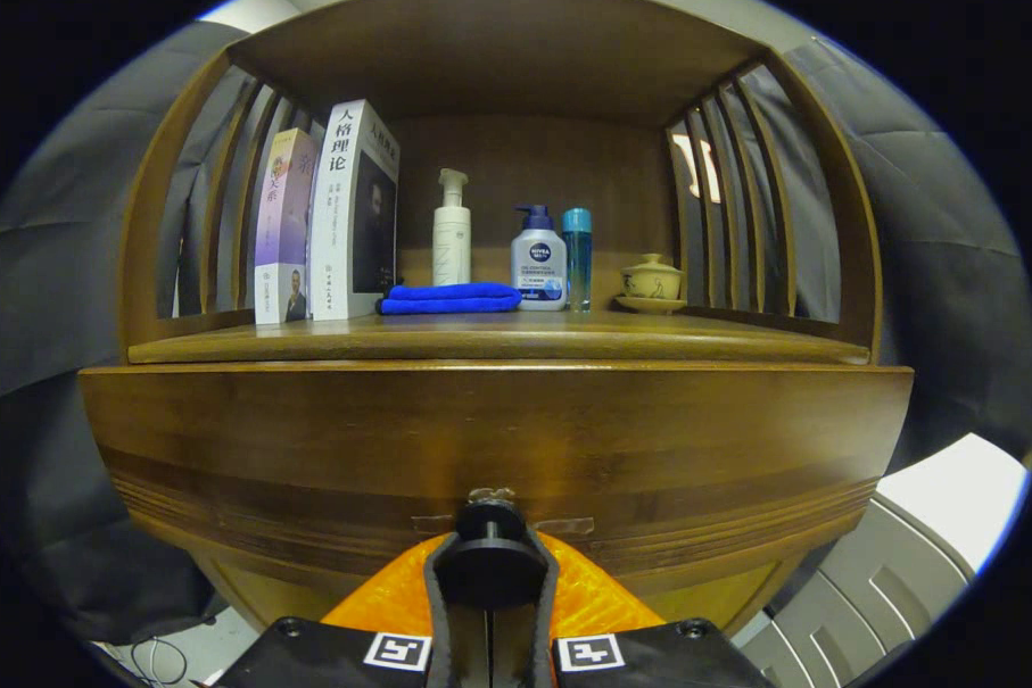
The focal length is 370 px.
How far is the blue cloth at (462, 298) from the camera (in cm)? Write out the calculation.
True size ≈ 13.3 cm
Opposite edges: (382, 300), (520, 297)
Size in the image = √((520 − 382)² + (300 − 297)²) = 138 px
Depth = focal length × true size / size in the image = 370 × 13.3 / 138 = 35.7 cm
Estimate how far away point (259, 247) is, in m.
0.274
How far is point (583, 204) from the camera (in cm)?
45.7
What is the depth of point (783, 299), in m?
0.267
